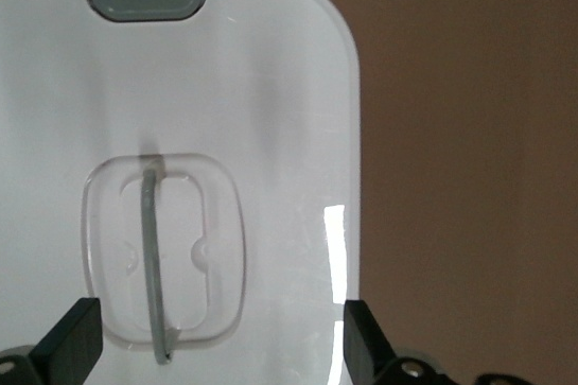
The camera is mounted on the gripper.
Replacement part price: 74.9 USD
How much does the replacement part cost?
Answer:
74.9 USD
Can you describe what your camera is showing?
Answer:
A glossy white object with rounded corners and a thin grey bar across a clear raised panel lies against a plain brown background, with two black gripper fingers at the lower edge.
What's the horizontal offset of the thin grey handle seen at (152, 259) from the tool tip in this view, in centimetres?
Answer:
Left by 4.7 cm.
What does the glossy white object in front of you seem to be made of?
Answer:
Plastic
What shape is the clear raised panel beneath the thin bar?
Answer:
A rounded rectangle
